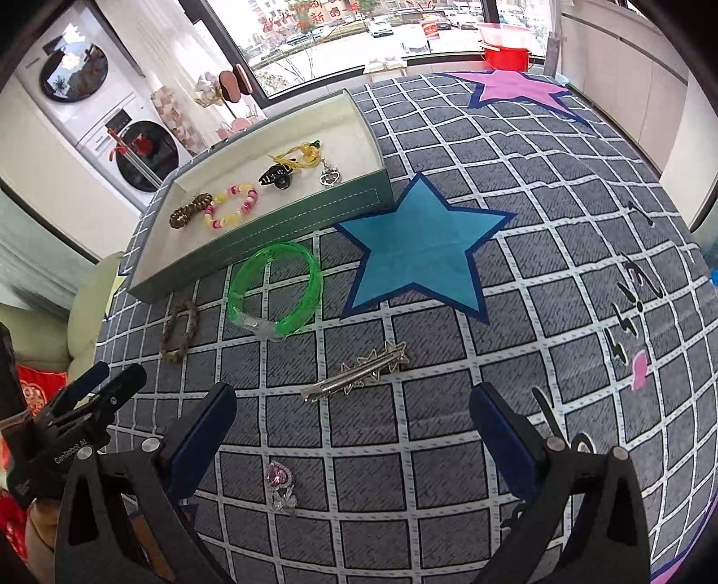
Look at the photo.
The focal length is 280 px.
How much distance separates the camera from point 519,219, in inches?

6.4 in

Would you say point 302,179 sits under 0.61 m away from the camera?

yep

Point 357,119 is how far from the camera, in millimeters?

270 mm

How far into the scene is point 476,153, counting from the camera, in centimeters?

20.0 cm

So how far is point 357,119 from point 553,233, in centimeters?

24.7 cm

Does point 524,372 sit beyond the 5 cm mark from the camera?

yep

